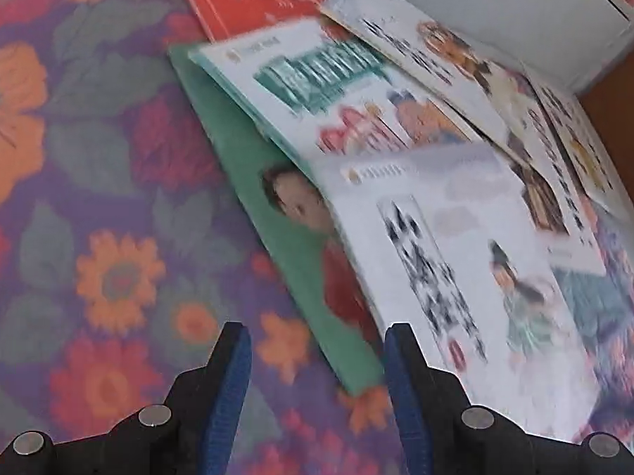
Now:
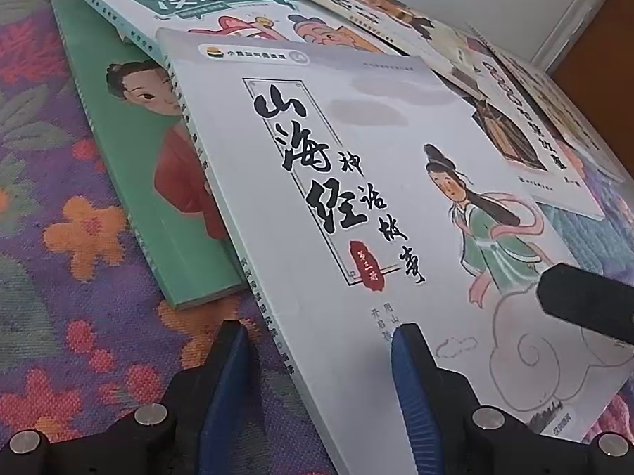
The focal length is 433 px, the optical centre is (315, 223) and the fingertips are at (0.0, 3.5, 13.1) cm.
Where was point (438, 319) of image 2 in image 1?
[489, 385]
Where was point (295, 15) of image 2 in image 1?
[392, 93]
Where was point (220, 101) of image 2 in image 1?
[367, 231]
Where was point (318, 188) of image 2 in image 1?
[431, 302]
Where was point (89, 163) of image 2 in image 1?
[270, 280]
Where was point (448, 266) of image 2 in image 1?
[499, 345]
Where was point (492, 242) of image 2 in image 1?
[525, 322]
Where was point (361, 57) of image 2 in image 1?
[448, 155]
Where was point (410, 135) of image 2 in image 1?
[481, 236]
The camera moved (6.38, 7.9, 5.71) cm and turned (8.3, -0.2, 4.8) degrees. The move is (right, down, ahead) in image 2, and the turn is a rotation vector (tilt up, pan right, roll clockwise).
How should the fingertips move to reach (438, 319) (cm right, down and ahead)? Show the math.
Match in image 1: (489, 385)
Lens distortion: too large to triangulate
Depth by eye ≈ 14.4 cm
Right of the camera ≈ 4.3 cm
Down from the camera ≈ 3.3 cm
From the fingertips = (right, down, depth) − fingertips = (4.3, 3.3, 14.4) − (0.0, 3.5, 13.1) = (4.3, -0.2, 1.3) cm
Would closing now pinch that exact spot? maybe
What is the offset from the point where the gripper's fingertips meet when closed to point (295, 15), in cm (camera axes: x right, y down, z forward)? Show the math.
Match in image 1: (392, 93)
Lens distortion: too large to triangulate
Depth by eye ≈ 25.5 cm
Right of the camera ≈ -1.3 cm
Down from the camera ≈ -13.4 cm
From the fingertips = (right, down, depth) − fingertips = (-1.3, -13.4, 25.5) − (0.0, 3.5, 13.1) = (-1.3, -16.9, 12.4) cm
Would closing now pinch that exact spot? no
